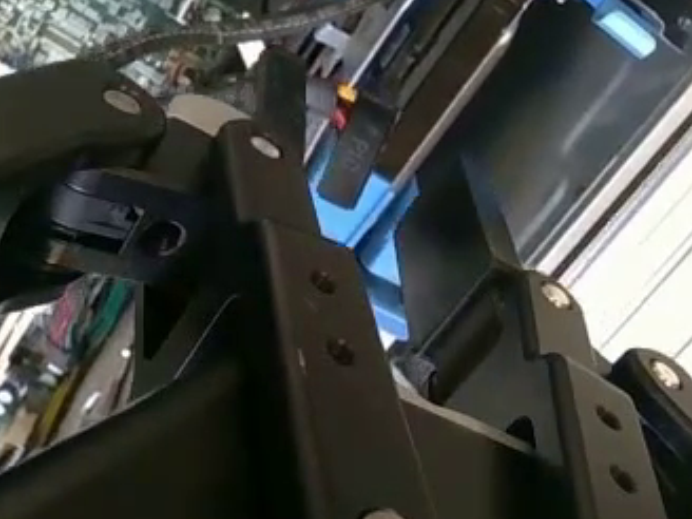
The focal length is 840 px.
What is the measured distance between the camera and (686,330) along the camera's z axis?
1.473 ft

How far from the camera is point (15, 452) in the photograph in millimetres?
424

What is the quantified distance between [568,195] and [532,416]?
147 mm

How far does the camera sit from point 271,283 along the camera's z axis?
0.088 metres

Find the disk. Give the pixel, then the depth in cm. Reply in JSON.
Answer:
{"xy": [458, 64], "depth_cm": 22.0}

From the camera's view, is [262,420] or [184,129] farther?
[184,129]

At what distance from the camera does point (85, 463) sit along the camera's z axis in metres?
0.069

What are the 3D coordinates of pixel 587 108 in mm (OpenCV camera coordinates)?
(74, -46, 252)

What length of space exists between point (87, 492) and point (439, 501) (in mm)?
34

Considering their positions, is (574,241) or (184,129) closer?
(184,129)

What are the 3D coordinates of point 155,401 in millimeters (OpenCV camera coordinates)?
(-18, 13, 79)

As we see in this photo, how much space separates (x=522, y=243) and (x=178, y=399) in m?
0.181

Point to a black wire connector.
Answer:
[349,140]

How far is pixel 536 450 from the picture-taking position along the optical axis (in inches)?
3.85

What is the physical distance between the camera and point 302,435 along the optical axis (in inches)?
2.87

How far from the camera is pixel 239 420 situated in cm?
8.1

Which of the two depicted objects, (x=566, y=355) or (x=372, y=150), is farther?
(x=372, y=150)

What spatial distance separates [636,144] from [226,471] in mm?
175

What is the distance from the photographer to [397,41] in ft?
0.721
